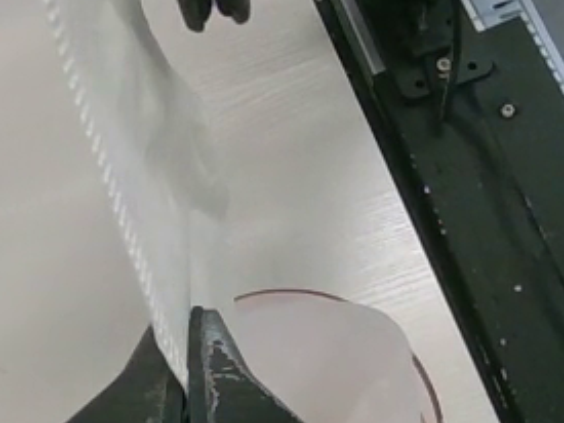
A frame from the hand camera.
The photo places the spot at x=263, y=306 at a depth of 12.1 in.
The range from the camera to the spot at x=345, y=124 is 23.8 in.
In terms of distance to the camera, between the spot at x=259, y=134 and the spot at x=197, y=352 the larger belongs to the spot at x=259, y=134.
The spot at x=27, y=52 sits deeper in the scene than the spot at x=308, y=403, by 13.2 in.
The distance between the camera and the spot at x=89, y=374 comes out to 22.1 in.
